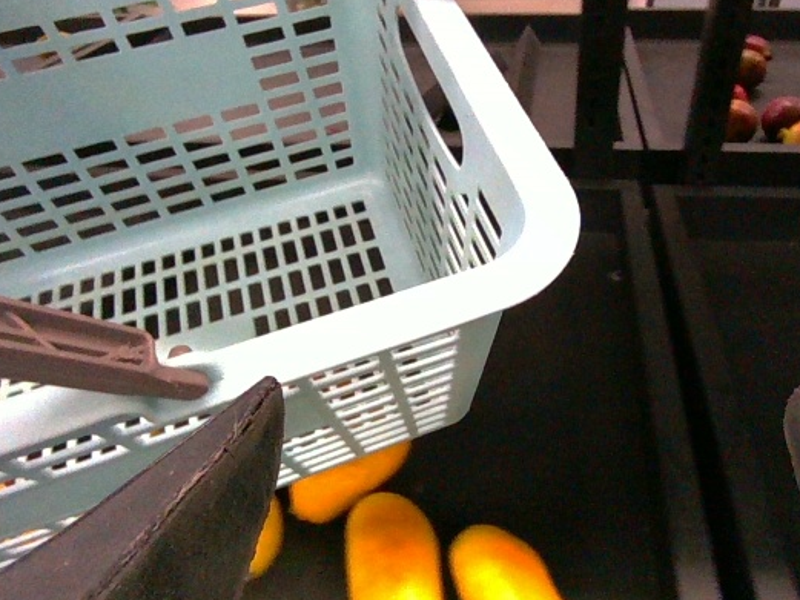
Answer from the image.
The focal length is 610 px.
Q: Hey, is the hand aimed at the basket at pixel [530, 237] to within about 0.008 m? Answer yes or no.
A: No
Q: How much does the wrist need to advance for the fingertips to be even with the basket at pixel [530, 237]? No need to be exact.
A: ~0.09 m
